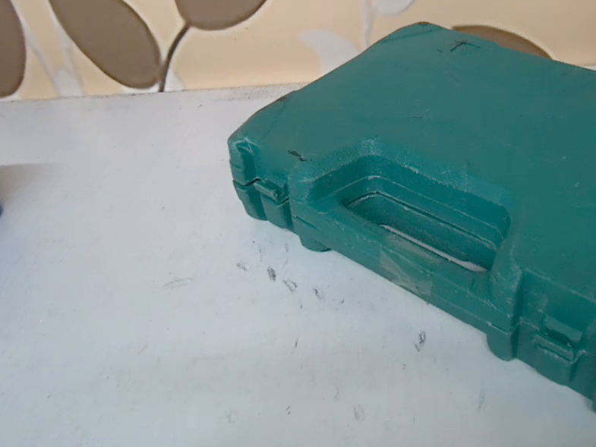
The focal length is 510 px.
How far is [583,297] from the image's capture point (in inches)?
6.71

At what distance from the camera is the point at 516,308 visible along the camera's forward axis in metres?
0.193

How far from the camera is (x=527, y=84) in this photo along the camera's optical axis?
281 millimetres

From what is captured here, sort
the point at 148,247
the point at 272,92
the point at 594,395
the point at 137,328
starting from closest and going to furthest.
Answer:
1. the point at 594,395
2. the point at 137,328
3. the point at 148,247
4. the point at 272,92

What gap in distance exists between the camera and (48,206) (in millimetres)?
383

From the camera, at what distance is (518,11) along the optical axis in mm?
412

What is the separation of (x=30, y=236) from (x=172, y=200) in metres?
0.083

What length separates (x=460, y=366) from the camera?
22.5cm

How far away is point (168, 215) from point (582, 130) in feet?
0.835

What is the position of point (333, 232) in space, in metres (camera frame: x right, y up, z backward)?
(0.020, -0.004, -0.263)

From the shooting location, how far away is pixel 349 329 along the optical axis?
255 millimetres

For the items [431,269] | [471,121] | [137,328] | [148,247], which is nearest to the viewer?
[431,269]

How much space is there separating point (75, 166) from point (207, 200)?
119 millimetres

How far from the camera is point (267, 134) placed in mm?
288

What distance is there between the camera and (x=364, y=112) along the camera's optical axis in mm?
287

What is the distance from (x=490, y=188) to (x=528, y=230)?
31 millimetres

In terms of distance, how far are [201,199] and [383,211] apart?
5.42 inches

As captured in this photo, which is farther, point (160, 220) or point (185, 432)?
point (160, 220)

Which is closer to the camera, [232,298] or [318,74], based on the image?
[232,298]

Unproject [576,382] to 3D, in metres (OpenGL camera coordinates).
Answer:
(0.114, -0.062, -0.192)

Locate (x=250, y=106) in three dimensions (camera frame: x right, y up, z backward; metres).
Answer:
(-0.035, 0.091, -0.440)

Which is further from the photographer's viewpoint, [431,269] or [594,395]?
[431,269]

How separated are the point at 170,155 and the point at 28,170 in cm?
10.0
